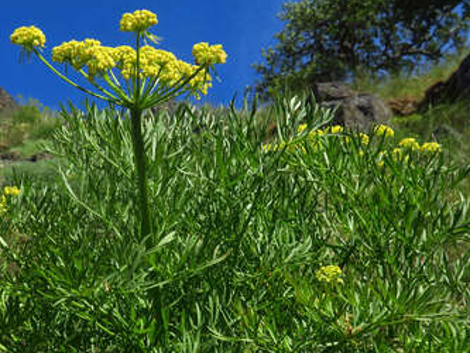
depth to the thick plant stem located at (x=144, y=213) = 36.9 centimeters
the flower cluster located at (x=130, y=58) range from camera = 36.8 centimeters
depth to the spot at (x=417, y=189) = 40.0 centimeters
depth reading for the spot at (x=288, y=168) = 44.9 centimeters
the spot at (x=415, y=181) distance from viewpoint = 40.0 centimeters
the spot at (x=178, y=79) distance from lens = 38.4 centimeters
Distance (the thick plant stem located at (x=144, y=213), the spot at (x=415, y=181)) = 20.7 centimeters
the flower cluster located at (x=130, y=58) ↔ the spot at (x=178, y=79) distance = 3.9 centimeters
